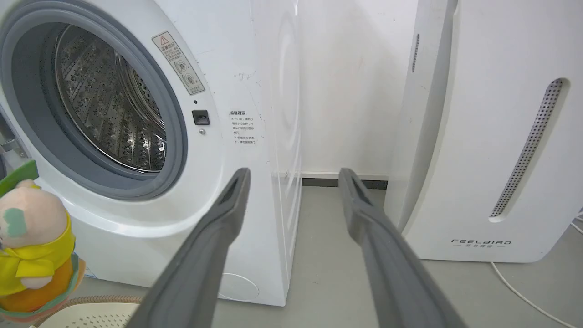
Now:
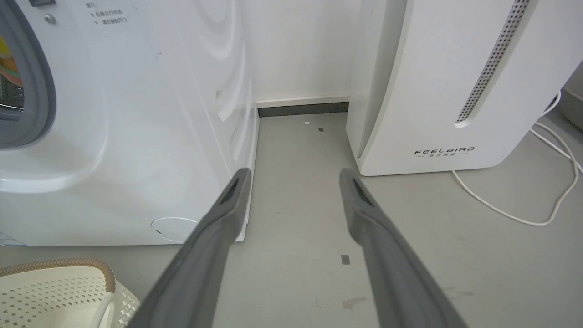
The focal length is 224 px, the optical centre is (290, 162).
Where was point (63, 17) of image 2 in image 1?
[211, 132]
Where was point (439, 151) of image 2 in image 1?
[476, 242]
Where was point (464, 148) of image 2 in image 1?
[501, 242]
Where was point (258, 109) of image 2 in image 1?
[303, 179]
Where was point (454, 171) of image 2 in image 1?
[493, 263]
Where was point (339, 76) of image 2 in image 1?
[379, 158]
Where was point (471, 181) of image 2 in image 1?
[510, 275]
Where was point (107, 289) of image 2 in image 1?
out of view
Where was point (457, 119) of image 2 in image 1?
[491, 214]
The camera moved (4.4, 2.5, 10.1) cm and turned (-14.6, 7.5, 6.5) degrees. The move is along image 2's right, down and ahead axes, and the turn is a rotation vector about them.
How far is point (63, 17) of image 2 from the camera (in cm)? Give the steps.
Same point in image 1: (211, 132)
Lens distortion: too large to triangulate
Depth ≈ 19.5 cm
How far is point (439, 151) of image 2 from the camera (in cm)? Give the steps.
Same point in image 1: (476, 242)
Lens distortion: too large to triangulate
Depth ≈ 54.0 cm
